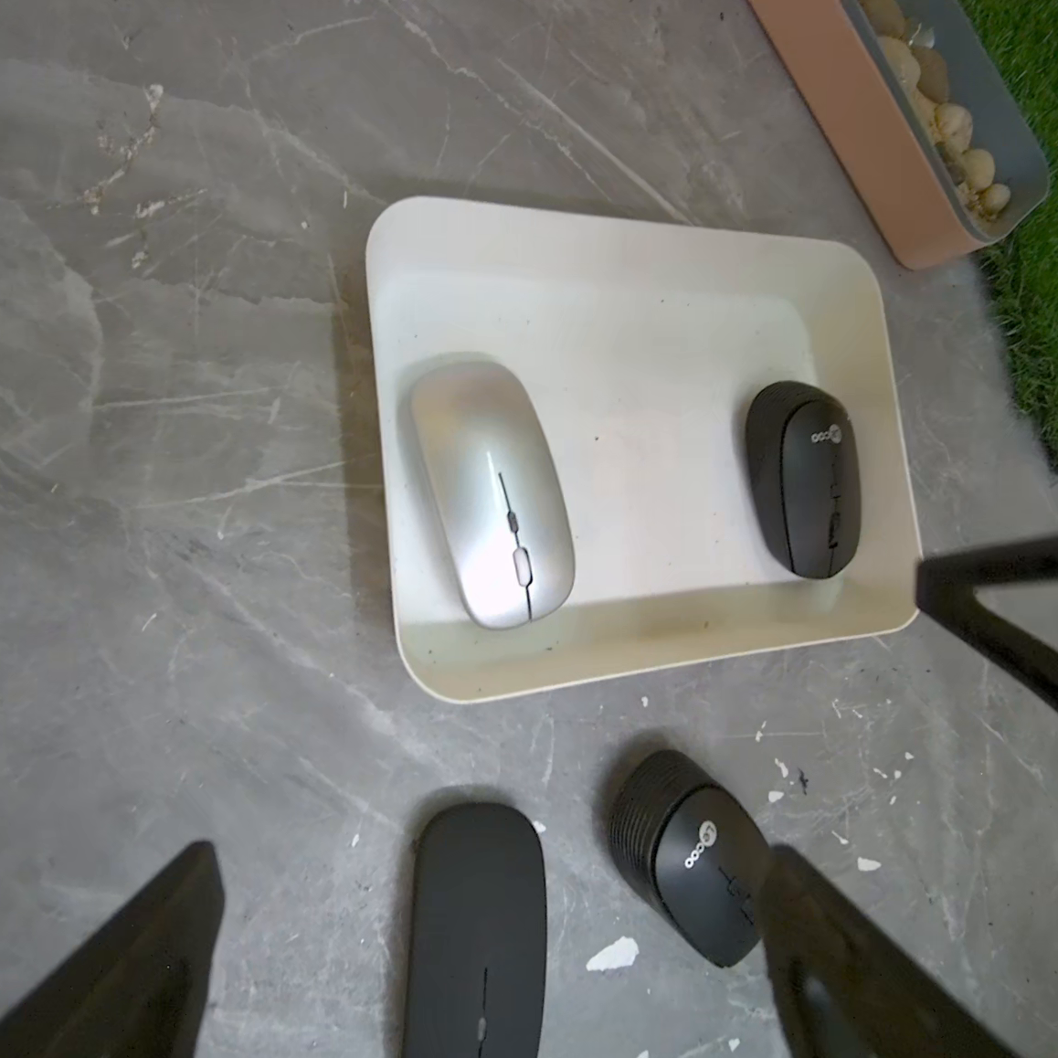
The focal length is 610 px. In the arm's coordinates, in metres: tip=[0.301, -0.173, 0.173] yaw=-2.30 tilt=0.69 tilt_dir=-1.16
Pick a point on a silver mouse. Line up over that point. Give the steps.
Silver mouse: pixel (479, 431)
Going straight down, the gripper lands at: (344, 729)
Error right in the image ≈ 0.050 m
Error up in the image ≈ 0.115 m
Image right, in the arm's axes = (cos(yaw), sin(yaw)) = (cos(-2.30), sin(-2.30)) = (-0.666, -0.746)
Image up, in the arm's axes = (-sin(yaw), cos(yaw)) = (0.746, -0.666)
Move = error right * image right + error up * image up = 0.050 * (-0.666, -0.746) + 0.115 * (0.746, -0.666) = (0.052, -0.114) m
New position = tip + move = (0.301, -0.173) + (0.052, -0.114) = (0.353, -0.287) m
Distance to move = sqrt(0.052^2 + (-0.114)^2) = 0.125 m
Lined up already (within 0.02 m)? 0.125 >= 0.02, so no
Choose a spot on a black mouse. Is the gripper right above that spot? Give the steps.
Black mouse: pixel (801, 459)
Going straight down, the gripper lands at: (344, 729)
Error right in the image ≈ 0.222 m
Error up in the image ≈ 0.118 m
Image right, in the arm's axes = (cos(yaw), sin(yaw)) = (cos(-2.30), sin(-2.30)) = (-0.666, -0.746)
Image up, in the arm's axes = (-sin(yaw), cos(yaw)) = (0.746, -0.666)
Move = error right * image right + error up * image up = 0.222 * (-0.666, -0.746) + 0.118 * (0.746, -0.666) = (-0.060, -0.244) m
New position = tip + move = (0.301, -0.173) + (-0.060, -0.244) = (0.241, -0.417) m
Distance to move = sqrt((-0.060)^2 + (-0.244)^2) = 0.251 m
Lined up (within 0.02 m)? 0.251 >= 0.02, so no
